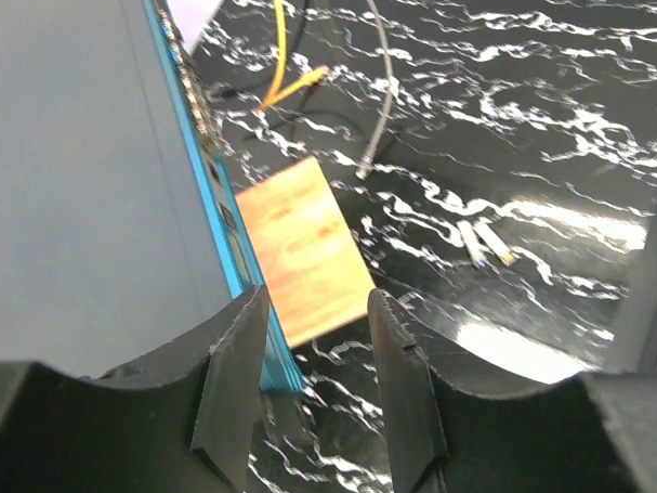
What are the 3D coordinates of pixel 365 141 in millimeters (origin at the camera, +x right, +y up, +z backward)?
(50, 143, -575)

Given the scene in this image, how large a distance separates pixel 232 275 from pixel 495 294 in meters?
0.370

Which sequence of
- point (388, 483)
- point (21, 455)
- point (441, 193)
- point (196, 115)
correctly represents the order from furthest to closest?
1. point (441, 193)
2. point (388, 483)
3. point (196, 115)
4. point (21, 455)

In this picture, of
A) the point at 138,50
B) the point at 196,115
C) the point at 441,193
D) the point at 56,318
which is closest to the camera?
the point at 56,318

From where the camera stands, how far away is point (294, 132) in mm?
609

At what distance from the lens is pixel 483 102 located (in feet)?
1.793

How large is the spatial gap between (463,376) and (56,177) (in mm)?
268

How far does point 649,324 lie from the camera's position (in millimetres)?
426

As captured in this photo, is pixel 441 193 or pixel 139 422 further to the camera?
pixel 441 193

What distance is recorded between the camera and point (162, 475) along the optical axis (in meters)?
0.061

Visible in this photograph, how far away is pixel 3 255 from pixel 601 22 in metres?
0.680

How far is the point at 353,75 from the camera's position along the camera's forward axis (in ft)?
2.009

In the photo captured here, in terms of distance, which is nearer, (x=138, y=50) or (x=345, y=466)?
(x=138, y=50)

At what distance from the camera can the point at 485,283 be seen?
479 mm

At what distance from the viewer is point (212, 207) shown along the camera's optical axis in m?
0.204

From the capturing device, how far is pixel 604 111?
503mm

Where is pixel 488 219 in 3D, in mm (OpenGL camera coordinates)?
(189, 32, -500)

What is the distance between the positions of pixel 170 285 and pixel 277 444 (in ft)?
1.173

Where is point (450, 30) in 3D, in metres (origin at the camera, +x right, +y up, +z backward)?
(0.173, 0.304, -0.593)

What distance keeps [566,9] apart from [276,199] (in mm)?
460

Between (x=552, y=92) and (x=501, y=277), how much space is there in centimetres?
24.8

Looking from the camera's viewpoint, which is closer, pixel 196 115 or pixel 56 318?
pixel 56 318

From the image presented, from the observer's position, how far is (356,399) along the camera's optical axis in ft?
1.566
